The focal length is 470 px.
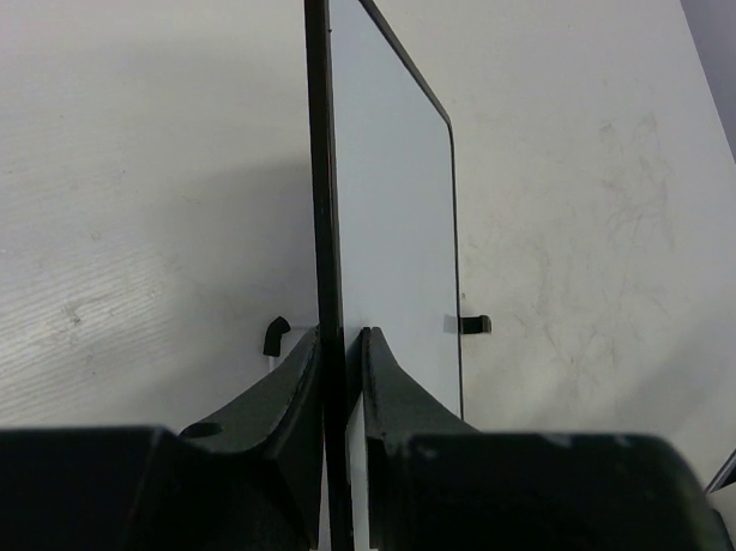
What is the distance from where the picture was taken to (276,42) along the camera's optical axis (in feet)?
1.103

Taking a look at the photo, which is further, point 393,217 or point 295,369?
point 393,217

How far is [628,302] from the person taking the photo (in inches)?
19.51

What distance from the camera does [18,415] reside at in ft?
0.759

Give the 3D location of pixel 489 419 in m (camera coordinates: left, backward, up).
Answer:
(-0.099, -0.380, -0.117)

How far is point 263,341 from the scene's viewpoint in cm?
29.8

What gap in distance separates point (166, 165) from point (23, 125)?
0.074m

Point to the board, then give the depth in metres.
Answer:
[402, 207], 0.189 metres

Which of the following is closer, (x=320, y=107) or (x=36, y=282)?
(x=320, y=107)

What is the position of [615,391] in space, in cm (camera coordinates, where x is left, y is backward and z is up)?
(-24.6, -46.5, -11.5)

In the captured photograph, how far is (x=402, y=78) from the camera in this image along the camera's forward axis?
196 millimetres

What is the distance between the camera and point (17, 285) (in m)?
0.239

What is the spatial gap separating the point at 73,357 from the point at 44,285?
0.041m

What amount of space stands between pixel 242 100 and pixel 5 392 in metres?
0.219

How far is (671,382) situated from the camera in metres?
0.515

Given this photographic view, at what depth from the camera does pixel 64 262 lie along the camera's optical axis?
25.1 cm

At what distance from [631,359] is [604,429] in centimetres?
8.3

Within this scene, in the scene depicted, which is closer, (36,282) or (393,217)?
(393,217)
